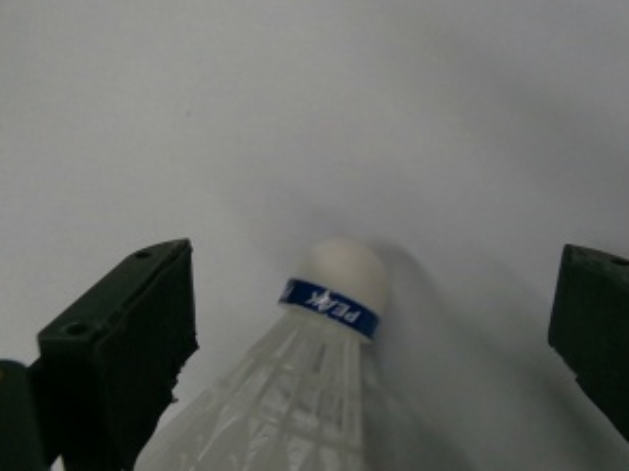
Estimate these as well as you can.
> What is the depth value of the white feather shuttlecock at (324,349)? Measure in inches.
Roughly 4in from the viewpoint.
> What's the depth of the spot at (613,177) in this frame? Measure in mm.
Roughly 112mm from the viewpoint.
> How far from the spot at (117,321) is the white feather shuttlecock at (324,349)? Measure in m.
Just about 0.05m.
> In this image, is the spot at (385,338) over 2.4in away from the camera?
yes
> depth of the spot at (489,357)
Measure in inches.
5in, roughly.
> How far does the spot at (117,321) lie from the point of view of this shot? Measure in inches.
3in.
